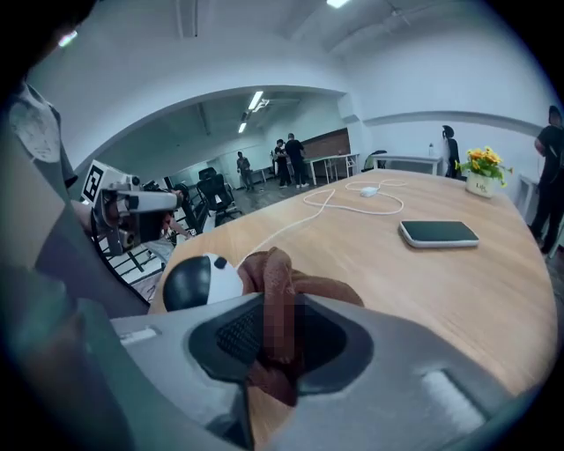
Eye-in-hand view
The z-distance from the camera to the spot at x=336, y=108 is 2.53 m.
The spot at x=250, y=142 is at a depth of 5.57 m.
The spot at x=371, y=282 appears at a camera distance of 0.15 m.
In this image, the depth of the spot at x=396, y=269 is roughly 0.15 m.
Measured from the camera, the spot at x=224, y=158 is 5.47 m away.
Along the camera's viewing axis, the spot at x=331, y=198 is 0.44 m out.
